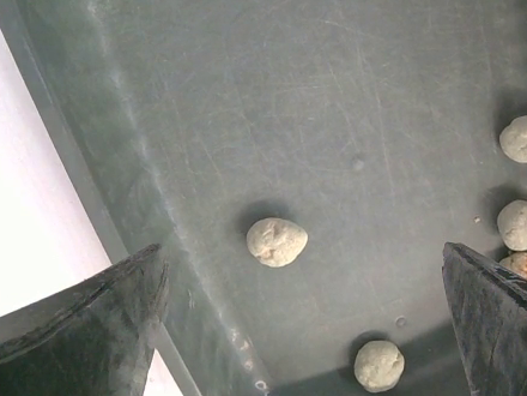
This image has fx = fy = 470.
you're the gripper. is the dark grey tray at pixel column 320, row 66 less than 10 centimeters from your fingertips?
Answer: no
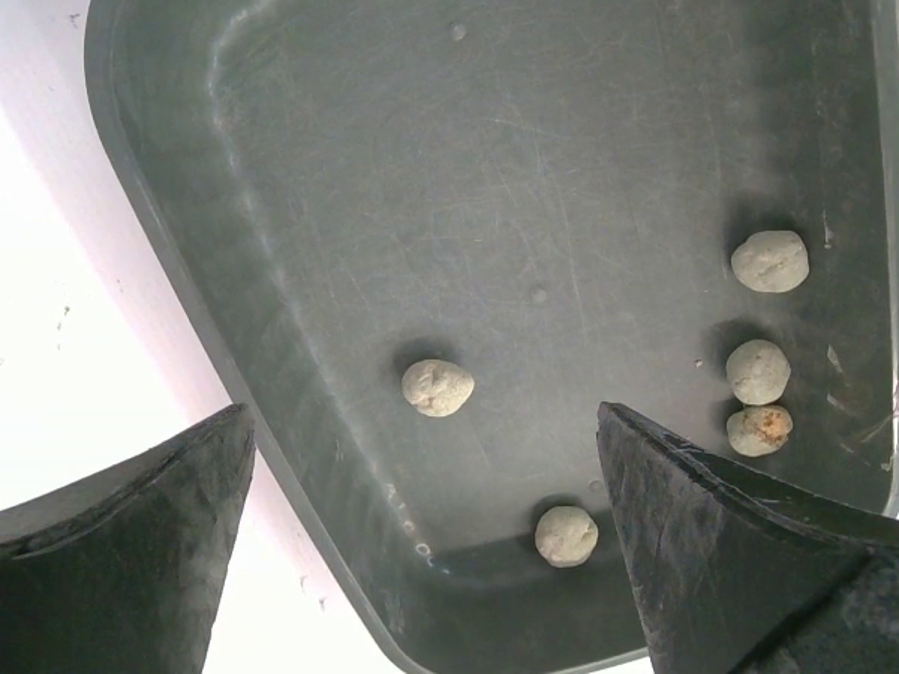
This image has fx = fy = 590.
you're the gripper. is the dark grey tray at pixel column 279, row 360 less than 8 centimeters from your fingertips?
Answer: no
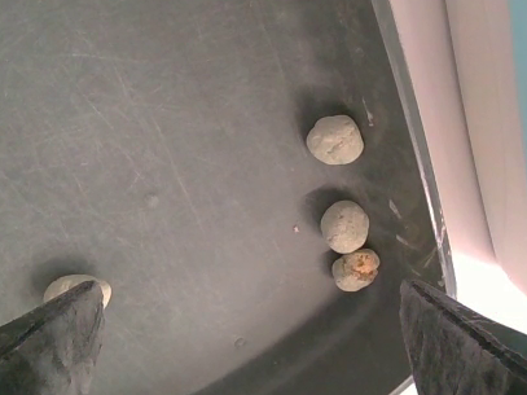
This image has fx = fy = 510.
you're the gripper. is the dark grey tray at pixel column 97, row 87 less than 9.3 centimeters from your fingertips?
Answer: no
